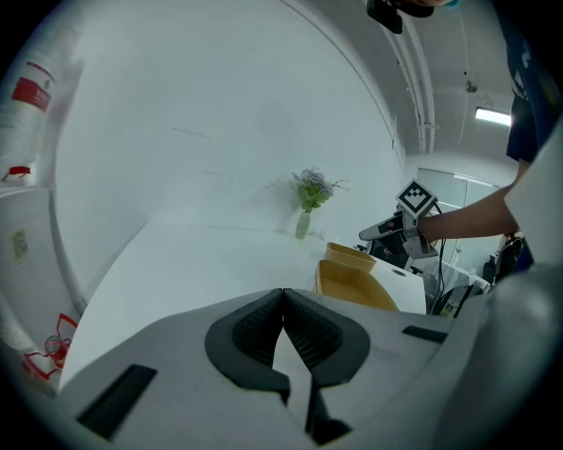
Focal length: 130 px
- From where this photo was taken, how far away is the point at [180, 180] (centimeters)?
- roughly 36.8 cm
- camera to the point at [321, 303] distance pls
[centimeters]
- roughly 8.0 cm
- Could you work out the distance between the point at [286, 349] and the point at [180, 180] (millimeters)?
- roughly 504 mm
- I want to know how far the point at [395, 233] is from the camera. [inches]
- roughly 9.9 in
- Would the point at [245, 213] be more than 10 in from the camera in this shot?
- yes
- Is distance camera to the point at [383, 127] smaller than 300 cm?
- yes
